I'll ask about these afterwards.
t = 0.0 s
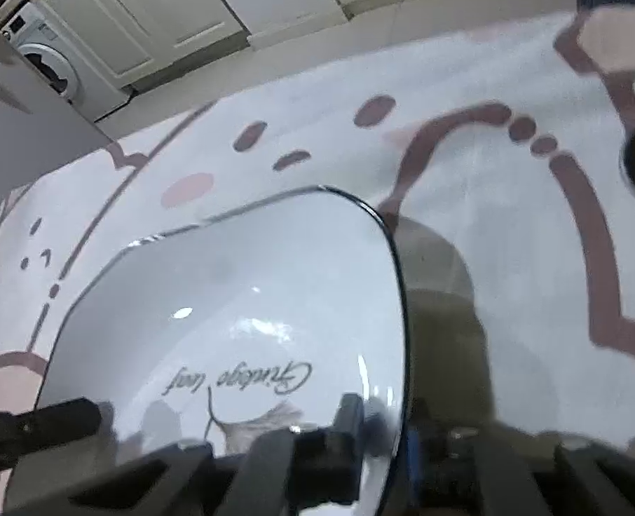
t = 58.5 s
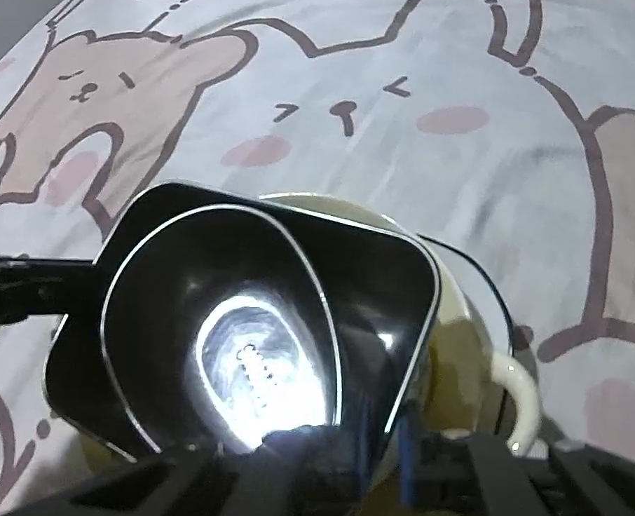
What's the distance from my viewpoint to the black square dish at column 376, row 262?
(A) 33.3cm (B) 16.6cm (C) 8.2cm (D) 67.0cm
(B) 16.6cm

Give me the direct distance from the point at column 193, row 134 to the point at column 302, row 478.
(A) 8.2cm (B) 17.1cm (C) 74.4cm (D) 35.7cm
(D) 35.7cm

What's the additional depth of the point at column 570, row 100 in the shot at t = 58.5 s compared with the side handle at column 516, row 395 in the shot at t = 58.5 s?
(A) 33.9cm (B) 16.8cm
(B) 16.8cm

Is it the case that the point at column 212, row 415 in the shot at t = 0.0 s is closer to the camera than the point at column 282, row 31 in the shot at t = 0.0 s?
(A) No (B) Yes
(B) Yes

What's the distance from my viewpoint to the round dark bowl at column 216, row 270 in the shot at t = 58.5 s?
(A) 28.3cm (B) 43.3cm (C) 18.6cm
(C) 18.6cm

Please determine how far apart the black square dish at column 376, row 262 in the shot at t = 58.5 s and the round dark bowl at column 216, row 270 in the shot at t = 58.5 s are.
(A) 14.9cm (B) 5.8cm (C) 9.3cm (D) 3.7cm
(B) 5.8cm

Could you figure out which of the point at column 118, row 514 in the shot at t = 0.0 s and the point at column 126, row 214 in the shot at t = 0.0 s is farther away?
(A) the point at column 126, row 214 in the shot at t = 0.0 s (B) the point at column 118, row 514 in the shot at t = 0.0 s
(A) the point at column 126, row 214 in the shot at t = 0.0 s

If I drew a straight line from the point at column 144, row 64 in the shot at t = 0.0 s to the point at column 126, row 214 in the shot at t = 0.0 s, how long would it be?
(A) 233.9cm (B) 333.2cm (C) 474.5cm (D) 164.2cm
(A) 233.9cm

